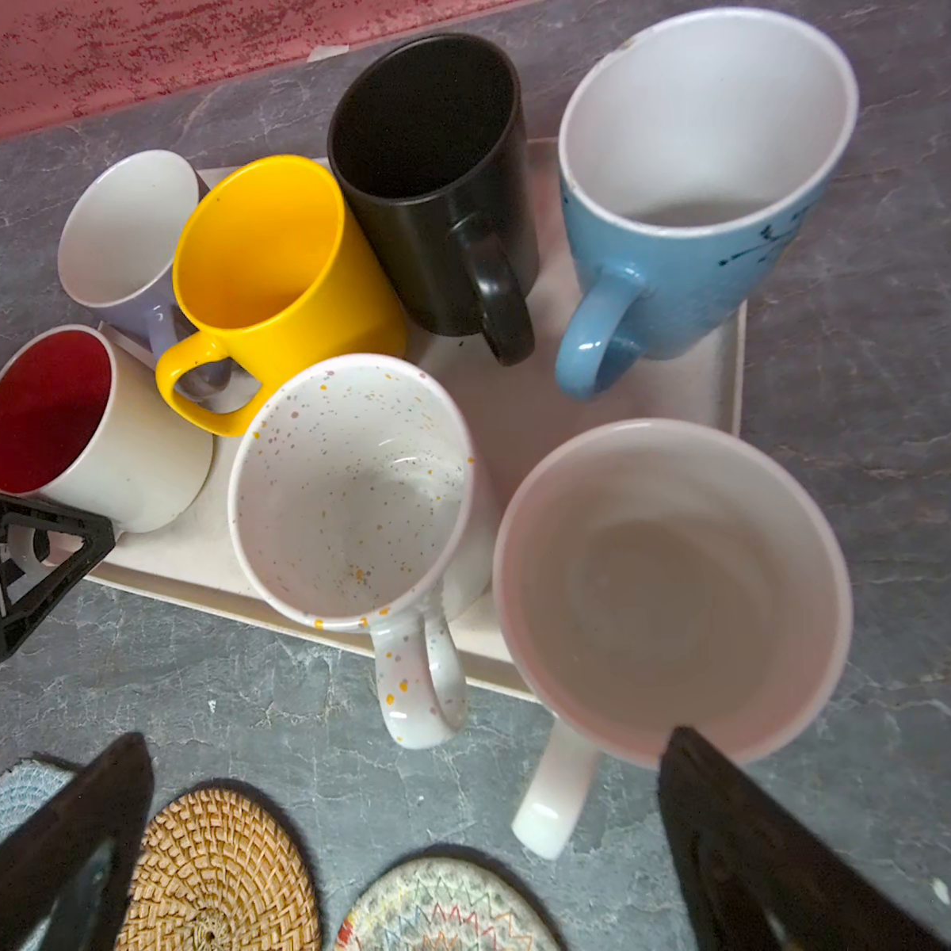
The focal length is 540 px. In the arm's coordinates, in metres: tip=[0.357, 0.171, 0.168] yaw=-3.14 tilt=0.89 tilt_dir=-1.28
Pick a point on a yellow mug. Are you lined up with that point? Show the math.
Yellow mug: at (267, 262)
Going straight down, the gripper lands at: (512, 715)
Error right in the picture ≈ -0.094 m
Error up in the picture ≈ 0.195 m
Picture right, in the arm's axes = (cos(yaw), sin(yaw)) = (cos(-3.14), sin(-3.14)) = (-1.000, -0.002)
Picture up, in the arm's axes = (-sin(yaw), cos(yaw)) = (0.002, -1.000)
Move = error right × picture right + error up × picture up = -0.094 × (-1.000, -0.002) + 0.195 × (0.002, -1.000) = (0.094, -0.195) m
Target = tip + move = (0.357, 0.171) + (0.094, -0.195) = (0.451, -0.024) m
Distance to move = √(0.094² + (-0.195)²) = 0.216 m
Lined up (within 0.02 m)? 0.216 ≥ 0.02, so no
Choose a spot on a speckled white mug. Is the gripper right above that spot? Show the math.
Speckled white mug: at (362, 506)
Going straight down, the gripper lands at: (512, 715)
Error right in the picture ≈ -0.064 m
Error up in the picture ≈ 0.089 m
Picture right, in the arm's axes = (cos(yaw), sin(yaw)) = (cos(-3.14), sin(-3.14)) = (-1.000, -0.002)
Picture up, in the arm's axes = (-sin(yaw), cos(yaw)) = (0.002, -1.000)
Move = error right × picture right + error up × picture up = -0.064 × (-1.000, -0.002) + 0.089 × (0.002, -1.000) = (0.064, -0.089) m
Target = tip + move = (0.357, 0.171) + (0.064, -0.089) = (0.421, 0.082) m
Distance to move = √(0.064² + (-0.089)²) = 0.110 m
Lined up (within 0.02 m)? 0.110 ≥ 0.02, so no
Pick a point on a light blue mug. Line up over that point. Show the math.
Light blue mug: at (711, 116)
Going straight down, the gripper lands at: (512, 715)
Error right in the picture ≈ 0.100 m
Error up in the picture ≈ 0.193 m
Picture right, in the arm's axes = (cos(yaw), sin(yaw)) = (cos(-3.14), sin(-3.14)) = (-1.000, -0.002)
Picture up, in the arm's axes = (-sin(yaw), cos(yaw)) = (0.002, -1.000)
Move = error right × picture right + error up × picture up = 0.100 × (-1.000, -0.002) + 0.193 × (0.002, -1.000) = (-0.100, -0.193) m
Target = tip + move = (0.357, 0.171) + (-0.100, -0.193) = (0.257, -0.022) m
Distance to move = √((-0.100)² + (-0.193)²) = 0.217 m
Lined up before moving (within 0.02 m)? 0.217 ≥ 0.02, so no
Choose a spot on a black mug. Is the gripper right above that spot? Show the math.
Black mug: at (425, 130)
Going straight down, the gripper lands at: (512, 715)
Error right in the picture ≈ -0.009 m
Error up in the picture ≈ 0.237 m
Picture right, in the arm's axes = (cos(yaw), sin(yaw)) = (cos(-3.14), sin(-3.14)) = (-1.000, -0.002)
Picture up, in the arm's axes = (-sin(yaw), cos(yaw)) = (0.002, -1.000)
Move = error right × picture right + error up × picture up = -0.009 × (-1.000, -0.002) + 0.237 × (0.002, -1.000) = (0.009, -0.237) m
Target = tip + move = (0.357, 0.171) + (0.009, -0.237) = (0.366, -0.066) m
Distance to move = √(0.009² + (-0.237)²) = 0.237 m
Lined up (within 0.02 m)? 0.237 ≥ 0.02, so no
